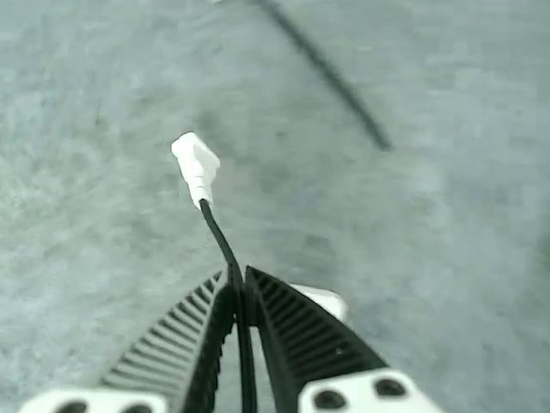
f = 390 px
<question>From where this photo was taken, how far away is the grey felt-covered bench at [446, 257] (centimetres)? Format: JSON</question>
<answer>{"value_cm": 21.6}</answer>
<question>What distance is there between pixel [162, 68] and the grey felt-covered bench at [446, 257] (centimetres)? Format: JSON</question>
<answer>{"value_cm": 17.8}</answer>
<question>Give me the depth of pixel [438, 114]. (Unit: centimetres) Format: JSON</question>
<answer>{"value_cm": 20.2}</answer>
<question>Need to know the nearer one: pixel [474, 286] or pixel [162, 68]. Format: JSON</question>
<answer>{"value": "pixel [162, 68]"}</answer>
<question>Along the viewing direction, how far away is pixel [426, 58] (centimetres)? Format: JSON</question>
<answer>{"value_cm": 19.7}</answer>
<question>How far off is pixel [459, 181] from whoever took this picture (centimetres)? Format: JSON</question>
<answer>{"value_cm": 20.9}</answer>
